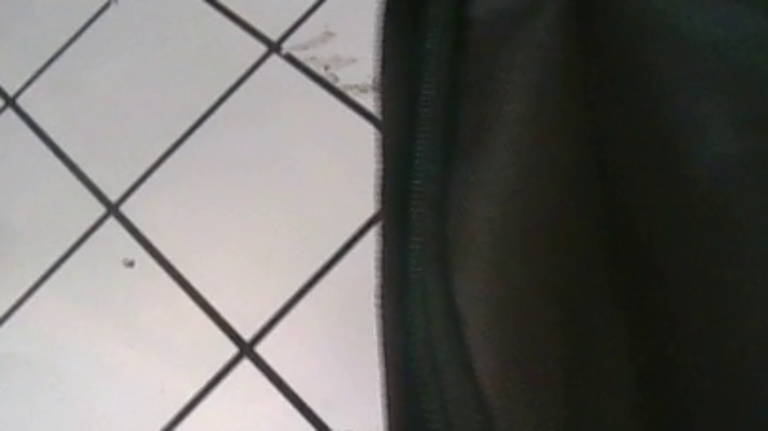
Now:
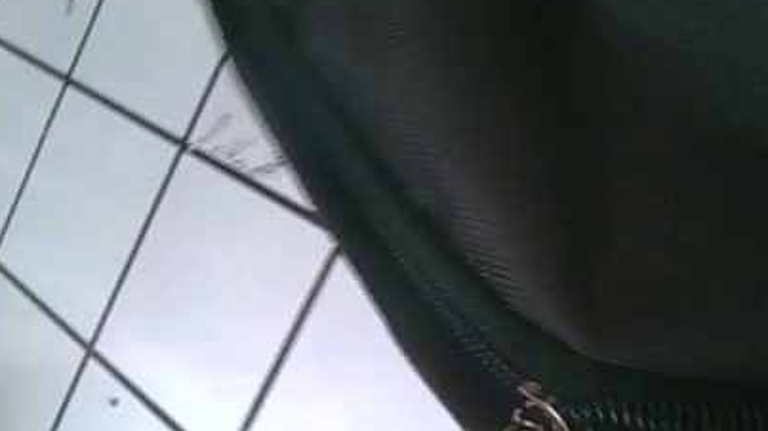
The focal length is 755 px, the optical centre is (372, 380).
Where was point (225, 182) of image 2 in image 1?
[313, 89]
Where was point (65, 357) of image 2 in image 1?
[80, 211]
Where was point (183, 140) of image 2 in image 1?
[276, 43]
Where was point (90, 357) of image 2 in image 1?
[111, 216]
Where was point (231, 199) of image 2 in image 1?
[316, 106]
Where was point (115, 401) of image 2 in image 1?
[131, 263]
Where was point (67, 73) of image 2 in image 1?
out of view
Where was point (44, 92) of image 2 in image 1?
out of view
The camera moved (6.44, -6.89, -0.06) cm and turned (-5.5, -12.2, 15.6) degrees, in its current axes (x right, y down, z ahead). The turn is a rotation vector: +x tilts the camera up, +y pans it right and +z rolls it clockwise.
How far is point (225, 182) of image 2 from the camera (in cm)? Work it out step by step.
Match in image 1: (313, 89)
Lens distortion: small
Without the rotation = (313, 89) rotated by (5.5, 12.2, -15.6) degrees = (384, 11)
Shift in y = 11 - 182 = -171 px
Pixels from centre = 11 - 380 = -369 px
Depth = (focal length · move down - pixels from centre · move ahead) / shift = (755 · (-6.89) - (-369) · (-0.06)) / (-171) = (-5201.95 - 22.14) / (-171) = -5224.09 / (-171) = 30.6 cm
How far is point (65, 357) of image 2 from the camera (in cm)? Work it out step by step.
Match in image 1: (80, 211)
Lens distortion: small
Without the rotation = (80, 211) rotated by (5.5, 12.2, -15.6) degrees = (205, 208)
Shift in y = 208 - 357 = -149 px
Pixels from centre = 208 - 380 = -172 px
Depth = (focal length · move down - pixels from centre · move ahead) / shift = (755 · (-6.89) - (-172) · (-0.06)) / (-149) = (-5201.95 - 10.32) / (-149) = -5212.27 / (-149) = 35.0 cm
